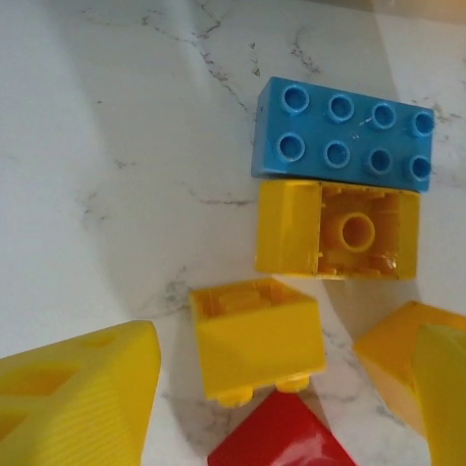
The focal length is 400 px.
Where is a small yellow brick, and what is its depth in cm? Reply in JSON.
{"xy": [256, 339], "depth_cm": 9.9}
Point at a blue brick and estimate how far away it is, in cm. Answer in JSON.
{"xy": [345, 133], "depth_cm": 13.5}
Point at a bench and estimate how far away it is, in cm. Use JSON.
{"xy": [90, 180], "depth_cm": 13.3}
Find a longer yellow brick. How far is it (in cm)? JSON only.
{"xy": [337, 229], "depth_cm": 13.4}
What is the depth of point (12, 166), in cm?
12.7
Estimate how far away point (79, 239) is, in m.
0.13
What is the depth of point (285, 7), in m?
0.15
